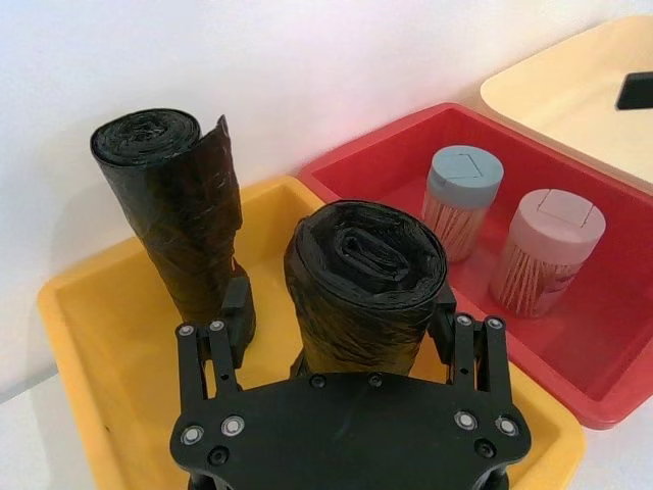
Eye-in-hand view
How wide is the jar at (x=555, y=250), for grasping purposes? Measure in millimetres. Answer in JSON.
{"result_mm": 48}
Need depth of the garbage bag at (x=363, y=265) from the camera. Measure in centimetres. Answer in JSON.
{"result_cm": 13.1}
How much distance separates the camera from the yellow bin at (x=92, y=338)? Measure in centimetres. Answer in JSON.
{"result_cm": 25.0}
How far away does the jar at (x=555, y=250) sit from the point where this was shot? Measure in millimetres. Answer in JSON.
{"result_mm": 237}
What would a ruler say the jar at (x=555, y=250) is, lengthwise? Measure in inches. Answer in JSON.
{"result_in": 3.4}
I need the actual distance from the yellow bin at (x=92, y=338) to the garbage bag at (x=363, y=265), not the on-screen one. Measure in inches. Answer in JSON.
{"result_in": 8.1}
